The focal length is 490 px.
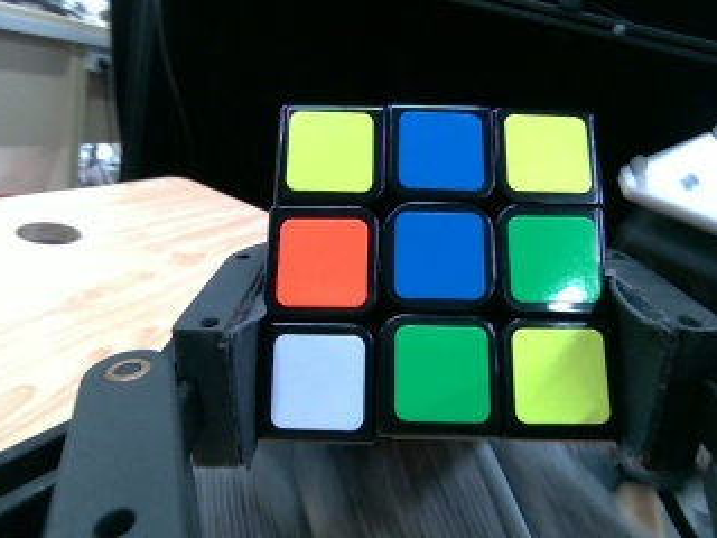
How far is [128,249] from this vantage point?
0.440 metres

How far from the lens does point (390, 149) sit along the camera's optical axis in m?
0.090

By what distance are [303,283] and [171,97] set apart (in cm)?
150.4

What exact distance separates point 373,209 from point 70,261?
38.6 cm

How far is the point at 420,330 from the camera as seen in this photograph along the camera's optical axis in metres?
0.084

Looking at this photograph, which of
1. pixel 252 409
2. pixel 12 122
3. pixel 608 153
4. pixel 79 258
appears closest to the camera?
pixel 252 409

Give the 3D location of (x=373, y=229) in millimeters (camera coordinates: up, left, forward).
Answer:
(7, -3, 86)

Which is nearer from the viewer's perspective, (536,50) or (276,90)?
(536,50)

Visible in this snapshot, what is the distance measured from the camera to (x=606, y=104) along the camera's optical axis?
1012 mm

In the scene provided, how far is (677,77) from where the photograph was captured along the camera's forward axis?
950 millimetres

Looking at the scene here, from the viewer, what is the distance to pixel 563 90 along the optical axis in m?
1.039

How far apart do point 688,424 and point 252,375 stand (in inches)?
2.67

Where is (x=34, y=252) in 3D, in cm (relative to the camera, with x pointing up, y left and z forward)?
(1.3, 25.8, 39.3)

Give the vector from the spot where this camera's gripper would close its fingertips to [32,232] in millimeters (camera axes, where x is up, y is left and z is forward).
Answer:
(39, 292, 309)

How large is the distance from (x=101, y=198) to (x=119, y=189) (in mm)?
39

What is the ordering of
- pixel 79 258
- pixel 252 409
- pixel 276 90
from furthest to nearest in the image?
pixel 276 90, pixel 79 258, pixel 252 409

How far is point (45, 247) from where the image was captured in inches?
15.95

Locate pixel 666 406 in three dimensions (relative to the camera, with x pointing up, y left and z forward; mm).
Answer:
(-20, -45, 70)

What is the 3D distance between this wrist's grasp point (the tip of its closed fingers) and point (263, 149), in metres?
1.360

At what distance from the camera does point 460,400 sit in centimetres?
8.2

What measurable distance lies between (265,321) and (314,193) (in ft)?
0.080

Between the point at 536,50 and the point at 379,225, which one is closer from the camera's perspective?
the point at 379,225

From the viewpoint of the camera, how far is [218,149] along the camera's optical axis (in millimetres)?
1461

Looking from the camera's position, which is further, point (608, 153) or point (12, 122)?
point (12, 122)

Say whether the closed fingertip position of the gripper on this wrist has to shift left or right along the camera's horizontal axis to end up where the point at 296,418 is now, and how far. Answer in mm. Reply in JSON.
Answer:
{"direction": "left", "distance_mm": 23}

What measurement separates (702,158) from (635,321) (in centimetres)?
14.7

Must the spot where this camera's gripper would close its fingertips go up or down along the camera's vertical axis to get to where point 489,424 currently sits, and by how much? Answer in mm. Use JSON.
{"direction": "down", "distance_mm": 19}
